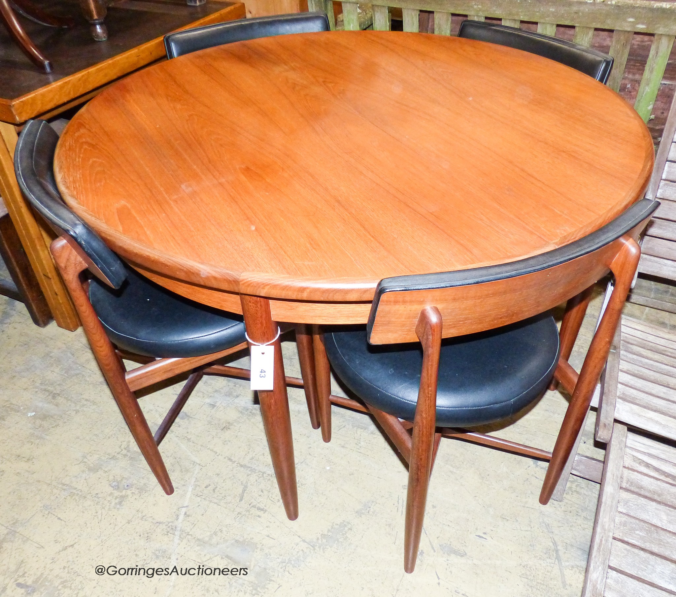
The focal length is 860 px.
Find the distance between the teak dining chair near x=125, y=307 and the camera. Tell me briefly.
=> Around 1.72 m.
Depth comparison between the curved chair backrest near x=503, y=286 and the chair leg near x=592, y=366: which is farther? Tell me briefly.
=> The chair leg is further.
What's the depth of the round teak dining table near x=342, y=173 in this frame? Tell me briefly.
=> Roughly 1.55 m.
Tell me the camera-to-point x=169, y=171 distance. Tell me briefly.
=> 1.56 m from the camera.
